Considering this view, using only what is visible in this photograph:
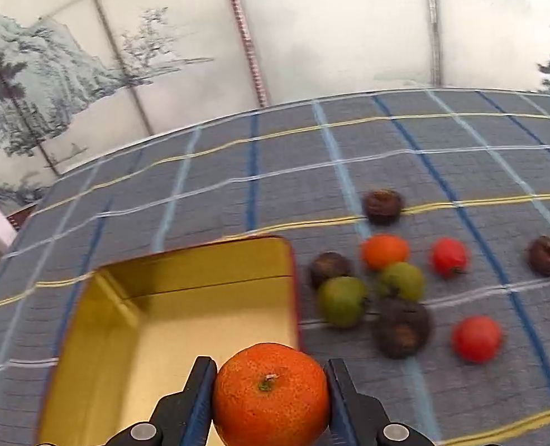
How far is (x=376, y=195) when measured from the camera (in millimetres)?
310

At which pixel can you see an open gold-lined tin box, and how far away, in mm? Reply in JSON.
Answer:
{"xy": [177, 345], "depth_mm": 252}

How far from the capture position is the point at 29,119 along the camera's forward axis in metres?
1.084

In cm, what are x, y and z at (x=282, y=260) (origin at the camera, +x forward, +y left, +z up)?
(26.6, -0.6, -2.9)

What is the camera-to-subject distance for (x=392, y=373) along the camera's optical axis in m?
0.200

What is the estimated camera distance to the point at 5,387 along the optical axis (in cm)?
24.6

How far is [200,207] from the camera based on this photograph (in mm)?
393

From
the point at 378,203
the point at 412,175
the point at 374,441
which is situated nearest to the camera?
the point at 374,441

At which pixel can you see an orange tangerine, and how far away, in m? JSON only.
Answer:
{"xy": [271, 401], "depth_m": 0.088}

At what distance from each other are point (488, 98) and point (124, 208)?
0.631 metres

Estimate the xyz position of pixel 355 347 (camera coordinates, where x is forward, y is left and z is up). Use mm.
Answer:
(221, -57, -85)

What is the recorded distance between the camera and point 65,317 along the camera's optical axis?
0.305m

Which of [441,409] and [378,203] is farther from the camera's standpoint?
[378,203]

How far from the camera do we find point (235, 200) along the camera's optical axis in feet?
1.268

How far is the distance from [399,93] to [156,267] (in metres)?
0.508

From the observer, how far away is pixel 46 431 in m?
0.164

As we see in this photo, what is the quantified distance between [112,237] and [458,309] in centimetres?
38.0

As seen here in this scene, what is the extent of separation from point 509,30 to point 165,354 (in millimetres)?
1051

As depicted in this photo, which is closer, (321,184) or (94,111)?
(321,184)
